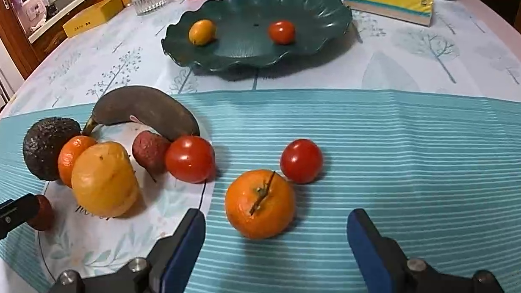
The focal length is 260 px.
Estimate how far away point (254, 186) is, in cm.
13.5
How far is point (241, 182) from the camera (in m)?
0.139
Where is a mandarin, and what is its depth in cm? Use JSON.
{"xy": [260, 203], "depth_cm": 12.9}
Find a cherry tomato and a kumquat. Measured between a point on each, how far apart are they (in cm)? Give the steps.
Cherry tomato: at (301, 160), depth: about 15.7 cm
Kumquat: at (202, 32), depth: about 28.8 cm
Offset in the image plane: about 18.2 cm
Depth offset = 28.8 - 15.7 = 13.1 cm
Total distance = sqrt(offset in the image plane^2 + depth offset^2) = sqrt(18.2^2 + 13.1^2) = 22.4 cm
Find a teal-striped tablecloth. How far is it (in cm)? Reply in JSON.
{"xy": [423, 150], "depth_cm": 17.5}
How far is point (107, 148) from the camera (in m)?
0.152
